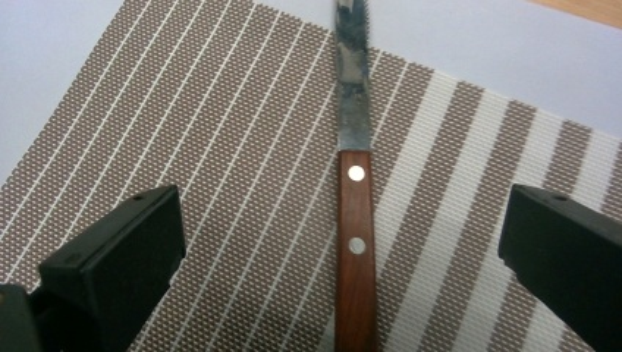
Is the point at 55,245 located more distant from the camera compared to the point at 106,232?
Yes

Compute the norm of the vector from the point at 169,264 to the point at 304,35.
Best guess: 11.3 cm.

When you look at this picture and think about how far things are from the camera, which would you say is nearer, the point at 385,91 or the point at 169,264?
The point at 169,264 is closer to the camera.

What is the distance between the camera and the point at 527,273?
I'd say 8.2 cm.

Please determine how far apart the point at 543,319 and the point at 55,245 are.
Straight line: 19.5 cm.

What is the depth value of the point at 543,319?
11.7 cm.

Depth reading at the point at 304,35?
Roughly 14.6 cm.

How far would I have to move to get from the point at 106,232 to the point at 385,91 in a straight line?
Somewhere around 11.5 cm.

